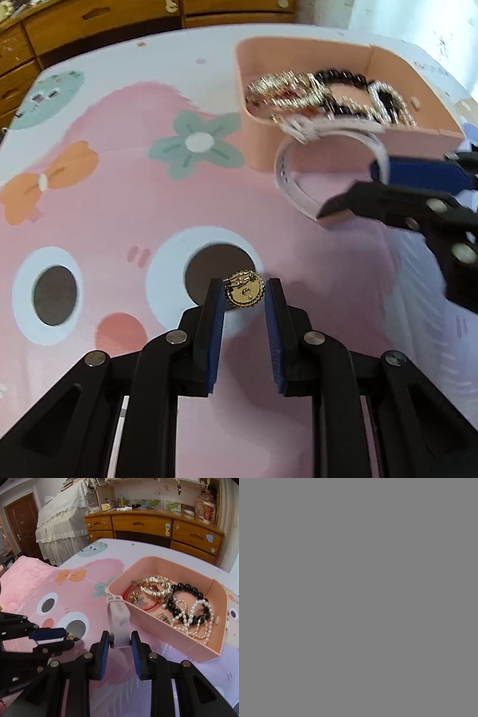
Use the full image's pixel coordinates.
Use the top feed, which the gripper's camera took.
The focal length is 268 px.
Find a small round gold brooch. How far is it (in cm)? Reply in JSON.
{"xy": [244, 294], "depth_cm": 12.5}
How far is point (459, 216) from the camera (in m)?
0.07
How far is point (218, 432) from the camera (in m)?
0.11
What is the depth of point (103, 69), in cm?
25.9
